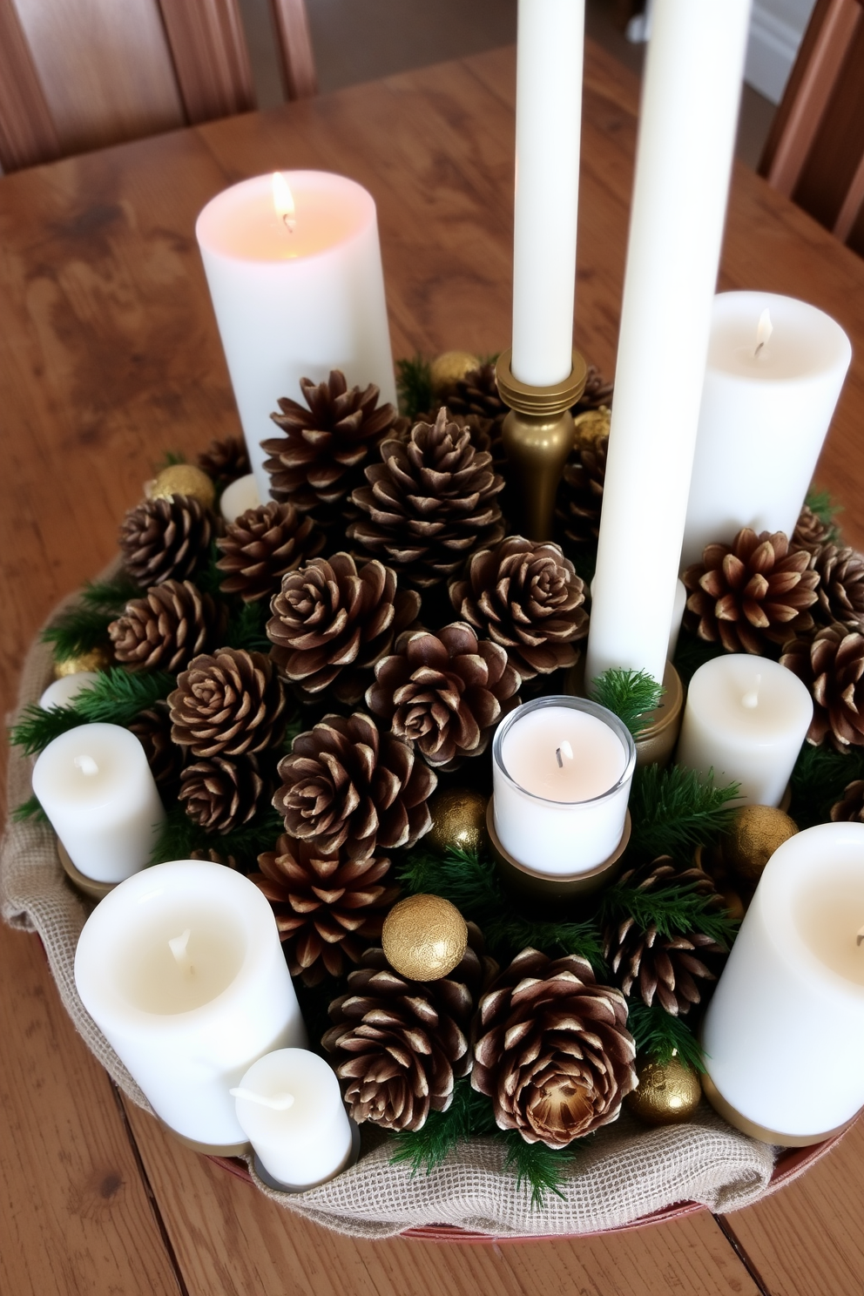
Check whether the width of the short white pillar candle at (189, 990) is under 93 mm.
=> yes
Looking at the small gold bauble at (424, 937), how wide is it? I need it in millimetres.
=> 30 mm
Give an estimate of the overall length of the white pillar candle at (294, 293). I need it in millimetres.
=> 136 mm
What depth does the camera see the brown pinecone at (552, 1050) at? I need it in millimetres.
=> 540 mm
